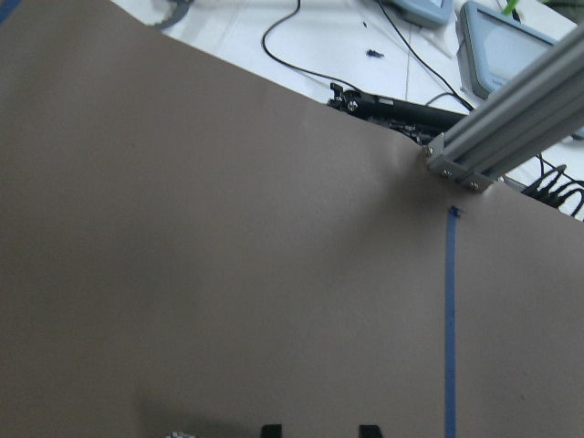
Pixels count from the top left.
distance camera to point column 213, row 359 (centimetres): 26
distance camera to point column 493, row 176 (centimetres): 40
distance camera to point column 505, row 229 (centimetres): 42
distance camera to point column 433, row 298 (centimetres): 35
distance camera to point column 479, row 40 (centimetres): 71
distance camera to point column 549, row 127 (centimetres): 34
